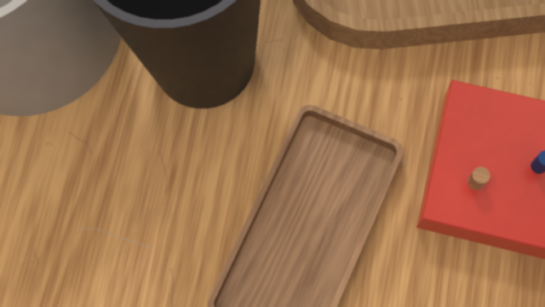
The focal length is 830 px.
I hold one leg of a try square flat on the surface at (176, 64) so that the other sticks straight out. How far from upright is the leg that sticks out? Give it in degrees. 84°
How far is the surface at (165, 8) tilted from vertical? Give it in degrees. 6°
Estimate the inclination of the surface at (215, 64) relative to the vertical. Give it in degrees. 6°
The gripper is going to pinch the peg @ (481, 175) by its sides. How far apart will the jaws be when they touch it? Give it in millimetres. 7 mm
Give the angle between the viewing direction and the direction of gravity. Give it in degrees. 17°
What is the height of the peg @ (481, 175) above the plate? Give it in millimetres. 11 mm
